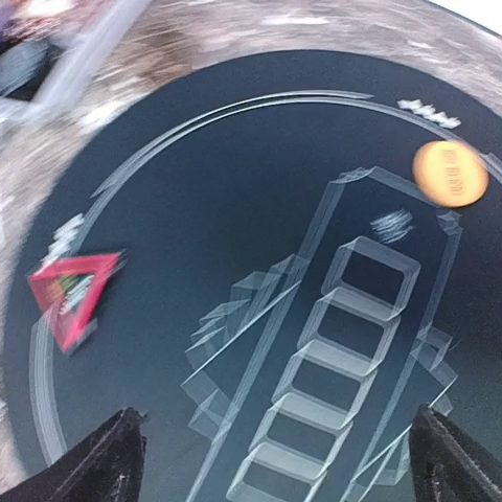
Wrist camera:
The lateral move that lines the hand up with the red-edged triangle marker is 14 centimeters left.
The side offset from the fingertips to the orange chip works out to 12 centimeters right.
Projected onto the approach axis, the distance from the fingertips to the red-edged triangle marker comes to 12 centimeters.
